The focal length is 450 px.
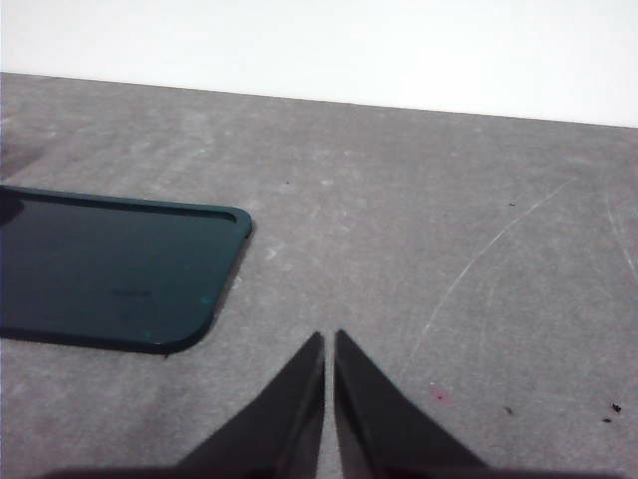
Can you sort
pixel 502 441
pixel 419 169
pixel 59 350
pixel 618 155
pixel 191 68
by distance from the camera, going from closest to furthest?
pixel 502 441, pixel 59 350, pixel 419 169, pixel 618 155, pixel 191 68

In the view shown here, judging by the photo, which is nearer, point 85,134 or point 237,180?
point 237,180

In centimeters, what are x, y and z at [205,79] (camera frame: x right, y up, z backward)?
(-18.3, 24.0, -68.2)

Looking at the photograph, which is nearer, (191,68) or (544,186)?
(544,186)

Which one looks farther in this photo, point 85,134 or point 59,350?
point 85,134

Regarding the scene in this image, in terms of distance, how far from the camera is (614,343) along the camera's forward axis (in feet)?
0.96

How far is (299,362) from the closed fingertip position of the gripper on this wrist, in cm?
2.3

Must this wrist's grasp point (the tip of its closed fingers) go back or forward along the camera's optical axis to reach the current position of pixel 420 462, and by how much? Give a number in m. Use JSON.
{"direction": "back", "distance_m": 0.056}

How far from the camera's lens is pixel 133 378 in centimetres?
25.1

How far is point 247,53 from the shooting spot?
2.151ft

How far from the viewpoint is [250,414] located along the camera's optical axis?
0.08m

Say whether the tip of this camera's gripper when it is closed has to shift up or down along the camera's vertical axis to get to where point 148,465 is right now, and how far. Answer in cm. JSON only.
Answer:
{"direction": "down", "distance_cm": 7.6}

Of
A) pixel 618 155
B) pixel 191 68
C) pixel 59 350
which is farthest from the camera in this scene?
pixel 191 68

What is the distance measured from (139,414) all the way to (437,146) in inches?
18.06

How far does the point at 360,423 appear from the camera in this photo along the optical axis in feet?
0.26

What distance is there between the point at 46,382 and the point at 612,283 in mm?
388

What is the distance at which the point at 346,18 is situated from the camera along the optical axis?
617mm

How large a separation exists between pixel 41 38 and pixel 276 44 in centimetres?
36.1

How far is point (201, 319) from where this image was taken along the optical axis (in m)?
0.28

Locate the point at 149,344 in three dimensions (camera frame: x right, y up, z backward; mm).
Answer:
(-104, -63, -265)

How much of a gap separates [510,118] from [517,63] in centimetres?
7.9

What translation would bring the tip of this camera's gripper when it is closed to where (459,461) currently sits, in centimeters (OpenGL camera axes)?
(1.8, -0.3, 5.7)

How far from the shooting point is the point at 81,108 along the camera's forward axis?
1.995 ft

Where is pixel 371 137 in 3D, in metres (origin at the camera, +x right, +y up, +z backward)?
(0.057, 0.130, -0.579)

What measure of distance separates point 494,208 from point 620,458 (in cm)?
25.6

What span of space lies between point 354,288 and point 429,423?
0.816 ft

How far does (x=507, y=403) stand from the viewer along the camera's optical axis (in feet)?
0.82
